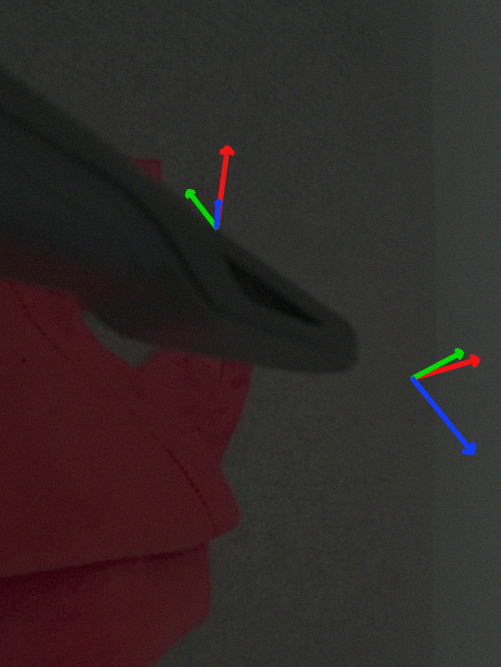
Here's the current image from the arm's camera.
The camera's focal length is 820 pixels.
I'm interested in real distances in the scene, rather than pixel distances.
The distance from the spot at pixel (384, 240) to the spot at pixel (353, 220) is 4 centimetres.
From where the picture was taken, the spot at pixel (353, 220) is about 45 centimetres away.
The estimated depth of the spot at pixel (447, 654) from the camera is 59 centimetres.
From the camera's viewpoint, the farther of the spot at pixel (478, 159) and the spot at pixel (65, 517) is the spot at pixel (478, 159).
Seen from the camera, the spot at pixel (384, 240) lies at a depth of 47 centimetres.
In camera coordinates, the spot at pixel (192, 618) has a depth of 25 centimetres.
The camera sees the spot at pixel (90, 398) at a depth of 25 centimetres.
